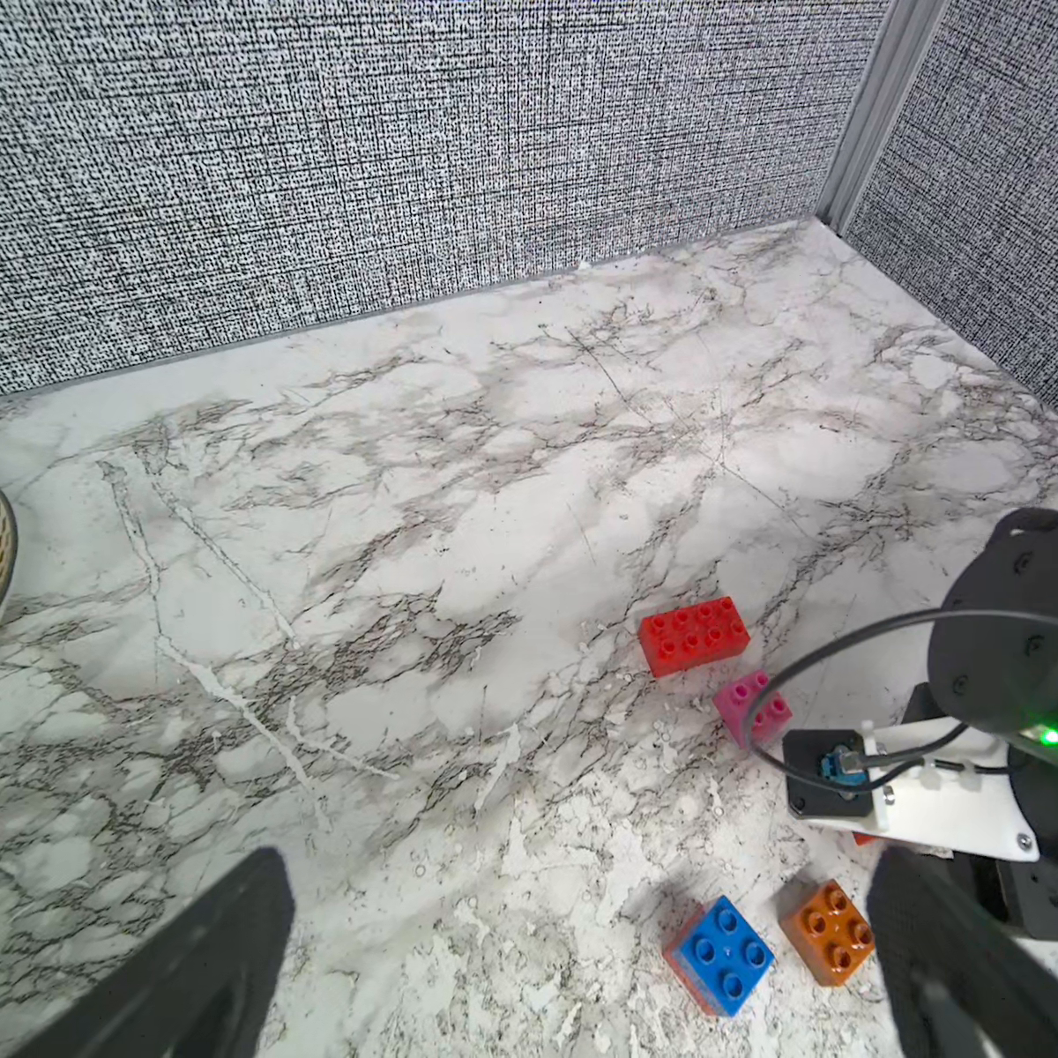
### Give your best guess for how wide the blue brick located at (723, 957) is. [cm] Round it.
Best guess: 4 cm.

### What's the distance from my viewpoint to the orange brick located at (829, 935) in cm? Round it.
The camera is 28 cm from the orange brick located at (829, 935).

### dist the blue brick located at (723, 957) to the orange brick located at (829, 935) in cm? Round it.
Straight line: 6 cm.

